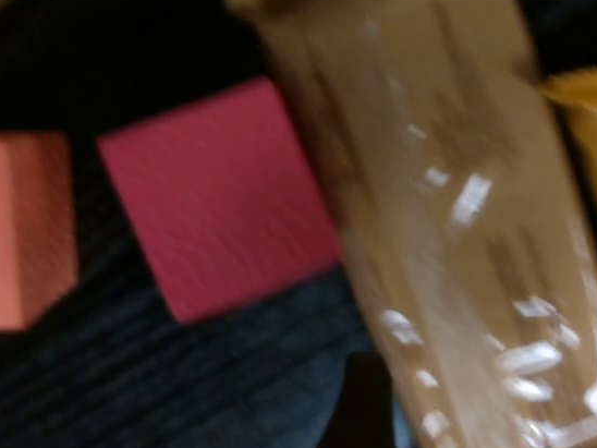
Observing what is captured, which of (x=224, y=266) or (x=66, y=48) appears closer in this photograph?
(x=224, y=266)

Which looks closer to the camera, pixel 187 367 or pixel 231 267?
pixel 231 267

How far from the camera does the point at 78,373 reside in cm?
16.6

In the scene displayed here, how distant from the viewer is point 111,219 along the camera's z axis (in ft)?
0.53

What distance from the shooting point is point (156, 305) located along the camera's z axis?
0.17 metres

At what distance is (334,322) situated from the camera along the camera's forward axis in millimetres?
167

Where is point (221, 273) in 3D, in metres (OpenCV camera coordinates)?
(-0.015, 0.009, 0.125)

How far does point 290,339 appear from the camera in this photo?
168 millimetres

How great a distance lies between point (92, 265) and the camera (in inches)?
6.40

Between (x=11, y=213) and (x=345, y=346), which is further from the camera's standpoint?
(x=345, y=346)

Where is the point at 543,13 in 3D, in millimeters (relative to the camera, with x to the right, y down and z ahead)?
(60, -51, 162)

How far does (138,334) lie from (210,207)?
0.06 m

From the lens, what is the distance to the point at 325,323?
0.17 metres

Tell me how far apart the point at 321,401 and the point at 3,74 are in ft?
0.36

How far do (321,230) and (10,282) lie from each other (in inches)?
2.39

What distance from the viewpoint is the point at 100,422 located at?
0.548ft

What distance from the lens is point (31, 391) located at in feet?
0.54

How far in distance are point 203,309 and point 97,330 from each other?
0.172ft

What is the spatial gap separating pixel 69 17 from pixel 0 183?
0.163 feet

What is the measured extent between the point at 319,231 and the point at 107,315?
69mm

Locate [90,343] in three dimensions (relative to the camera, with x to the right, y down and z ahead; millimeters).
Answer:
(-52, 30, 166)
